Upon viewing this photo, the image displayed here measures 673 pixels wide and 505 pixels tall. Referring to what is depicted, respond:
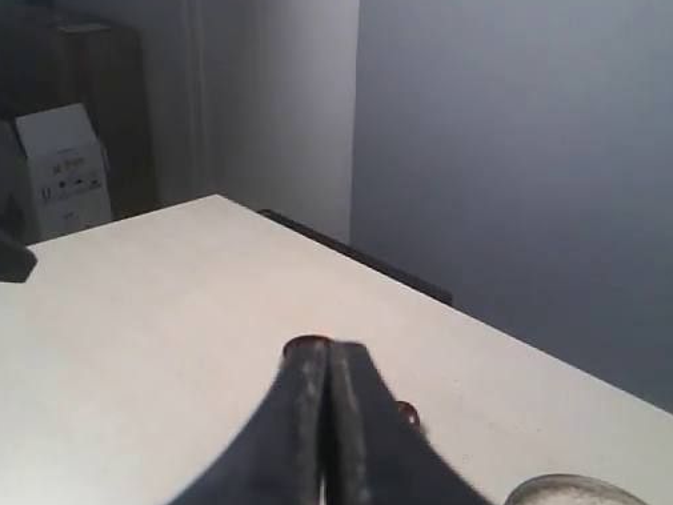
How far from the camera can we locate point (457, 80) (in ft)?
3.795

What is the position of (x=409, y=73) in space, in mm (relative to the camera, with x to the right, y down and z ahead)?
(139, -339, 1231)

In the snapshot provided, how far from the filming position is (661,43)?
2.943 ft

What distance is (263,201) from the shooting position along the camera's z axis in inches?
69.66

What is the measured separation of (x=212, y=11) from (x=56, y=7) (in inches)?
38.80

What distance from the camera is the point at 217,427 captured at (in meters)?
0.679

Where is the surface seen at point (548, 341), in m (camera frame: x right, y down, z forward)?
(0.376, 0.158, 1.186)

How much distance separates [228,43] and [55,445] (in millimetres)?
1260

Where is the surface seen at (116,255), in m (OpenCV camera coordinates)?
(-0.337, 0.004, 1.009)

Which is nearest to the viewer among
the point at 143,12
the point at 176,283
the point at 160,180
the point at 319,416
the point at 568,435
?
the point at 319,416

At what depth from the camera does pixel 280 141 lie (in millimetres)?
1635

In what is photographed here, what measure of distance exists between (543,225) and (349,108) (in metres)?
0.512

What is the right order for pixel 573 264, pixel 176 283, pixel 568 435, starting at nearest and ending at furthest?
pixel 568 435 < pixel 176 283 < pixel 573 264

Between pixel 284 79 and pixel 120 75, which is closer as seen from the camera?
pixel 284 79

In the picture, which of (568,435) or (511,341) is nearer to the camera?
(568,435)

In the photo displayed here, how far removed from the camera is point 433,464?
0.080 metres

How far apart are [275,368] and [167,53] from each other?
1.416 m

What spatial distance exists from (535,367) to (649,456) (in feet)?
0.527

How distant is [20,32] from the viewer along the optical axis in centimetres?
201.1

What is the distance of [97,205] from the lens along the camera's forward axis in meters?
1.892

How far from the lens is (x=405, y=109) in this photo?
1268mm

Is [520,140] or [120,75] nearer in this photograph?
[520,140]

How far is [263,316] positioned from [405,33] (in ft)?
2.096
